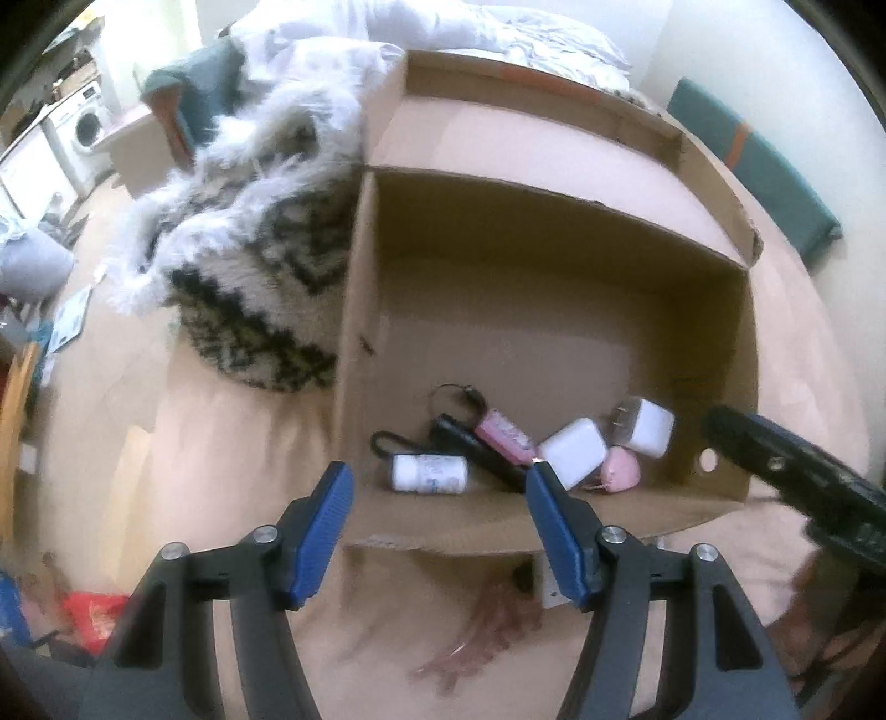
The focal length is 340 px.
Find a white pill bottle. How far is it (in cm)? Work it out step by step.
Location: (429, 474)
Edge pixels: (389, 473), (468, 475)
Size in the image = √((468 − 389)² + (475 − 473)²) = 79 px
Real size ≈ 5.1 cm
Depth = focal length × real size / size in the image = 340 × 5.1 / 79 = 21.9 cm
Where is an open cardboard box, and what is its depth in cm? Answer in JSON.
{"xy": [355, 333], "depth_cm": 15.5}
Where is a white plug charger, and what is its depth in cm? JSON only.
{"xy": [645, 427], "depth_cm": 23.3}
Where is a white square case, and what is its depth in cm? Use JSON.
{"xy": [573, 453], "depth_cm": 23.2}
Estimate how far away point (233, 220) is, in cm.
19.8
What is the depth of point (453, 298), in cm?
25.1
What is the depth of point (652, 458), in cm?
25.4
